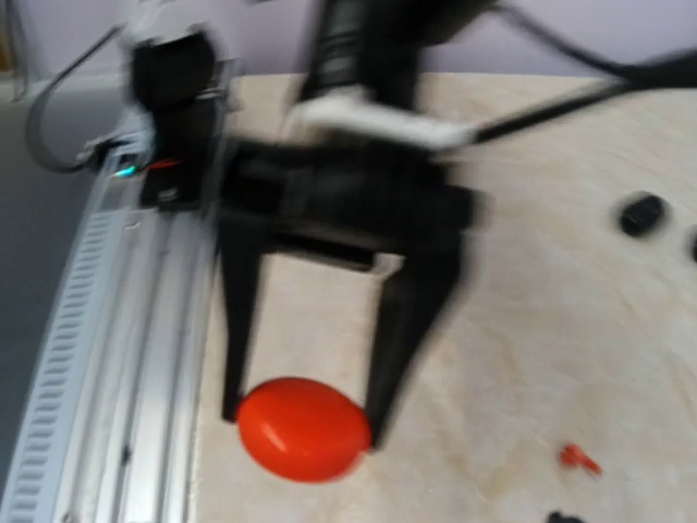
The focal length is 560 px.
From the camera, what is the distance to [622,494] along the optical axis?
341mm

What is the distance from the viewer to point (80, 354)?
408 millimetres

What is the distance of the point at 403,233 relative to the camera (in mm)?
184

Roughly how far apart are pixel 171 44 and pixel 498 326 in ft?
1.215

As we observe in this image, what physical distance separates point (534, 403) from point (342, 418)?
245 millimetres

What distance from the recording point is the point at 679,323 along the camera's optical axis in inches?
17.35

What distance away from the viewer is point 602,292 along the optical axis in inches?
18.25

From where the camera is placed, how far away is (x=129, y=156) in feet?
1.928

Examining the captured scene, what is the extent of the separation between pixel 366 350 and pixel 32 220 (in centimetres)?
35.8

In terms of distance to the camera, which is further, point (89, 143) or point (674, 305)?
point (89, 143)

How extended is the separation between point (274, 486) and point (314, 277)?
7.23 inches

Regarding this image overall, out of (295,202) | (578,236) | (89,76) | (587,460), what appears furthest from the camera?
(89,76)

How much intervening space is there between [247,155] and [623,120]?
63.4 centimetres

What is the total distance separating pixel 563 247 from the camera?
1.645 ft

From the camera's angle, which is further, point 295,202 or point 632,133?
point 632,133

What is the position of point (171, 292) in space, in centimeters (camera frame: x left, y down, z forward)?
(14.4, 2.6, 45.5)

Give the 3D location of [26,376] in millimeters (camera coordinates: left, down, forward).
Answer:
(246, 89, 392)

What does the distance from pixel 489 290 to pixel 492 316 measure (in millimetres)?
28

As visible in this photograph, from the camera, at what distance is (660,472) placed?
35.0 cm

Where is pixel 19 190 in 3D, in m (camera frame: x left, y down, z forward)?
(0.349, -0.077, 0.545)

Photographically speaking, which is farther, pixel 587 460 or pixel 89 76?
pixel 89 76

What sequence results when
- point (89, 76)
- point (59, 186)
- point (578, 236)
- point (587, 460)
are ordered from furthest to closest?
point (89, 76), point (59, 186), point (578, 236), point (587, 460)

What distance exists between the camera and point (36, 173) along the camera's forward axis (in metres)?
0.565
